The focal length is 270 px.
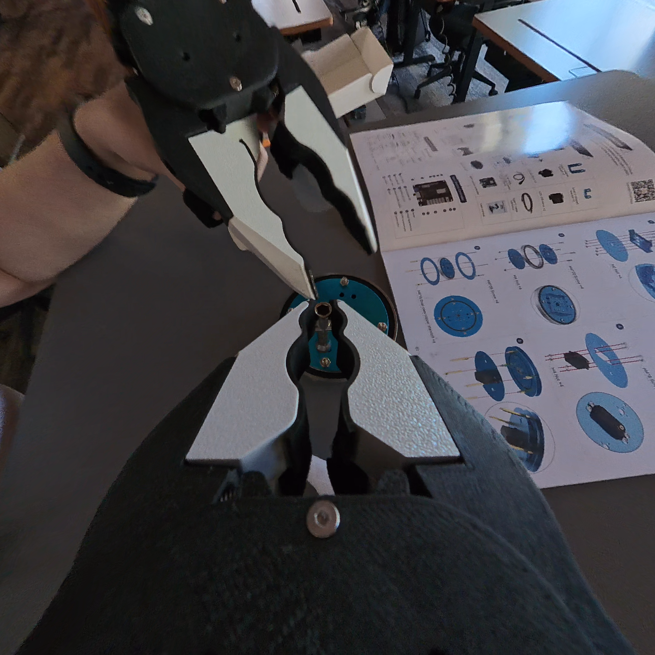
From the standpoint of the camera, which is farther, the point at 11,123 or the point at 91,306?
the point at 11,123

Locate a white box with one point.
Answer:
[354, 71]

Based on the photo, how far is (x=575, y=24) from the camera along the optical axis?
4.314 feet

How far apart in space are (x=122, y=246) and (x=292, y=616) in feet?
1.206

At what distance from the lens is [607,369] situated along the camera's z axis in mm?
207

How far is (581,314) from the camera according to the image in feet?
0.745

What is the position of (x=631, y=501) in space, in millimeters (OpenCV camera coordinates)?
(189, 108, 171)

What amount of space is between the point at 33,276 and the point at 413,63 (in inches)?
144.33

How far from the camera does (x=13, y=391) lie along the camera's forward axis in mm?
260

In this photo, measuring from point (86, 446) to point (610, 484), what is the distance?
1.206 feet

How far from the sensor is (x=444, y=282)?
0.250 m

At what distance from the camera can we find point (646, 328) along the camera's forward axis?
0.218m

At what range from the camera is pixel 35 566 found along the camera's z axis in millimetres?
179

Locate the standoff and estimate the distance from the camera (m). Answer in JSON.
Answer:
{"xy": [321, 311], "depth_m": 0.142}

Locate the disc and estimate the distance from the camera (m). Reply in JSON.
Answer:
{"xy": [365, 305], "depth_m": 0.219}

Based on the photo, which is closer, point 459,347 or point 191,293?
point 459,347

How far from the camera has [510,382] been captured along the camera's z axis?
20.8 centimetres

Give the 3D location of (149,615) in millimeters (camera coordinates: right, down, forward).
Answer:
(-26, 42, 40)

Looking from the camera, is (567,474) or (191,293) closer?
(567,474)

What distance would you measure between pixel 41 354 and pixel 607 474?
45.4 centimetres
